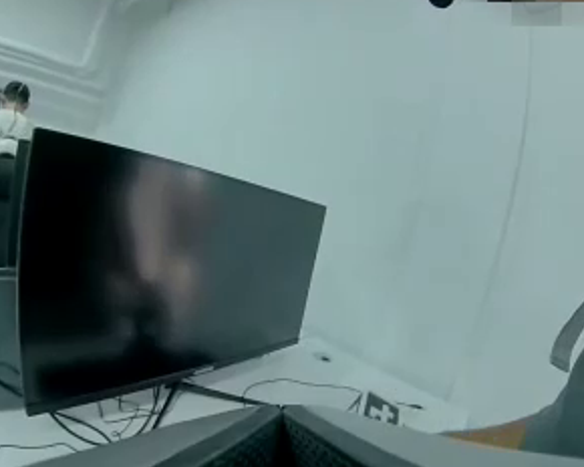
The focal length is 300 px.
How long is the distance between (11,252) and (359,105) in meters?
1.11

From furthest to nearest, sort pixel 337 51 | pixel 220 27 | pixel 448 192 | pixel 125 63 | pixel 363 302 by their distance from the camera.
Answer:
pixel 125 63
pixel 220 27
pixel 337 51
pixel 363 302
pixel 448 192

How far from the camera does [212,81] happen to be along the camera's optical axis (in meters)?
1.57

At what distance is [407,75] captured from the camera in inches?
38.70

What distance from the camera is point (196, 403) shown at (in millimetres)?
559

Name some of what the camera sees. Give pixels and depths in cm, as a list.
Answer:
- black curved monitor [158, 270]: 41.8 cm

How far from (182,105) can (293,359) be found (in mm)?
1573

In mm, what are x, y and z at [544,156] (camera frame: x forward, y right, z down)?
(736, 725, -233)

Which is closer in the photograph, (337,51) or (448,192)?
(448,192)

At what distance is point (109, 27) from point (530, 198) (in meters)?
3.12

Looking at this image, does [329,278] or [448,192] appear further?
[329,278]

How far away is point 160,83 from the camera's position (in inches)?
74.64

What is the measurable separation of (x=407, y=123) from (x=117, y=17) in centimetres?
269.9

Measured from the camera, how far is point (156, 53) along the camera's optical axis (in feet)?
6.58

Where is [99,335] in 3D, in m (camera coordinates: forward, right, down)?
(0.357, -0.264, 0.138)

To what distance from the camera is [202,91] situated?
1608mm

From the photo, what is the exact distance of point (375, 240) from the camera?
39.33 inches

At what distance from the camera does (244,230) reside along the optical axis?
21.33 inches
